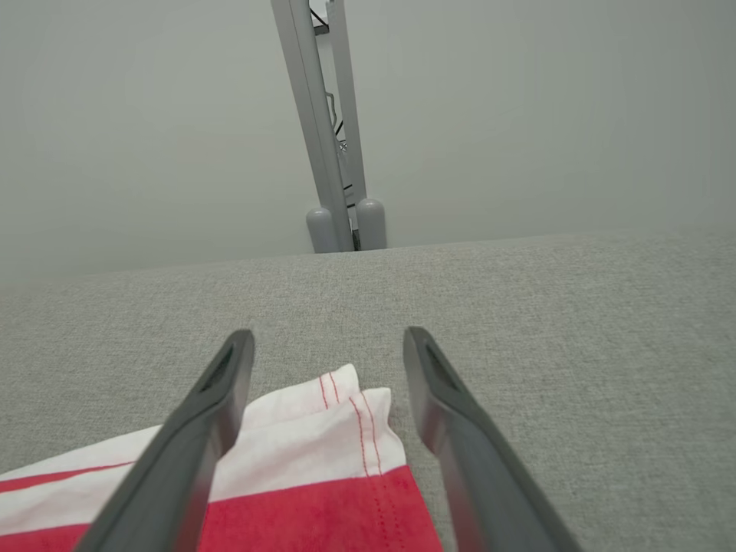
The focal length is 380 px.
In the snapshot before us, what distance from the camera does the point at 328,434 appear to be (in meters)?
0.146

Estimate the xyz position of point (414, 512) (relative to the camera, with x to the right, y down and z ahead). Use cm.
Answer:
(1.6, 8.3, 13.4)

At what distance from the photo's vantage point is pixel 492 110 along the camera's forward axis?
1.457 feet

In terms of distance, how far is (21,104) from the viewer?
41.7 centimetres

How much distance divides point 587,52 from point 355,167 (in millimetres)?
271

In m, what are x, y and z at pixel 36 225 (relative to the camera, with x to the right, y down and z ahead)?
(-0.540, -0.082, 0.548)

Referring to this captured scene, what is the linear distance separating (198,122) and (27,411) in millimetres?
371

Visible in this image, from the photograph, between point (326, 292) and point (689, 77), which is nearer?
point (326, 292)

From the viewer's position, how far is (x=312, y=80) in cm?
41.9

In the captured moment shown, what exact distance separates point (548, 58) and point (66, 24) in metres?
0.516

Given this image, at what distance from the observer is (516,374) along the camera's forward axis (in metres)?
0.184

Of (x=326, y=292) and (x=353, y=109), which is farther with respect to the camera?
(x=353, y=109)

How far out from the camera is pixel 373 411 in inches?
5.94

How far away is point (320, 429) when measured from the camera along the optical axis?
14.6cm

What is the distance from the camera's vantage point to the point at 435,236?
1.879 feet

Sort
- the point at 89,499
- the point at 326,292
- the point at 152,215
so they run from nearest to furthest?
the point at 89,499
the point at 326,292
the point at 152,215

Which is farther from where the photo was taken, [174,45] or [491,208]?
[491,208]

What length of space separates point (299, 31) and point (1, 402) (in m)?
0.407

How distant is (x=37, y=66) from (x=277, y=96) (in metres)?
0.289

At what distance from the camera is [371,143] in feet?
1.558

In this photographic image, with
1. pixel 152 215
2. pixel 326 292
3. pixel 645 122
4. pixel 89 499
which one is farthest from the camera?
pixel 152 215

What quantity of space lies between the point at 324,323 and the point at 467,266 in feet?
0.330

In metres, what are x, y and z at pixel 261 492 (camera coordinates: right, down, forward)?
(-0.040, 0.082, 0.139)
